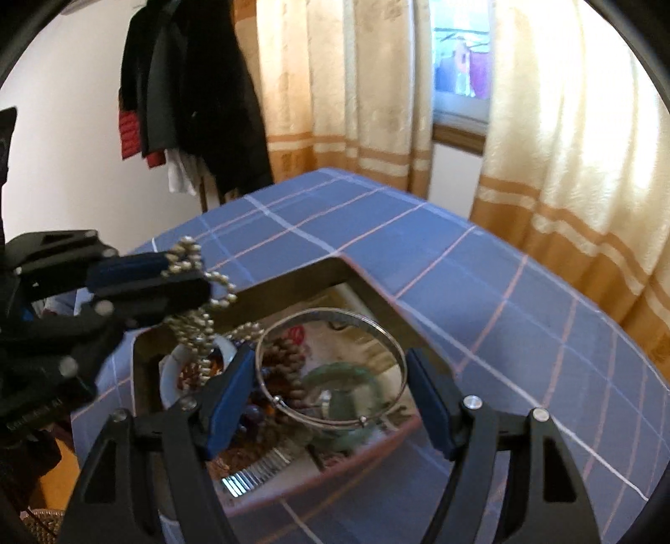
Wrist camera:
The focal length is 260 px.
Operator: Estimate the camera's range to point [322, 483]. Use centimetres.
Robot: 12.9 cm.
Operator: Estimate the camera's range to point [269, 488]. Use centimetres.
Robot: 12.4 cm.
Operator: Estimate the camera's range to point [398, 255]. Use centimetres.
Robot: 28.8 cm.
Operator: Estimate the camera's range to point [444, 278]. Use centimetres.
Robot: 25.6 cm.
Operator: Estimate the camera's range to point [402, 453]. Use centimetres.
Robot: 14.1 cm.
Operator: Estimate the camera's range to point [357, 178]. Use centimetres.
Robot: 47.1 cm.
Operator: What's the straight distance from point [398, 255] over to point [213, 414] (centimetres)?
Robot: 26.0 cm.
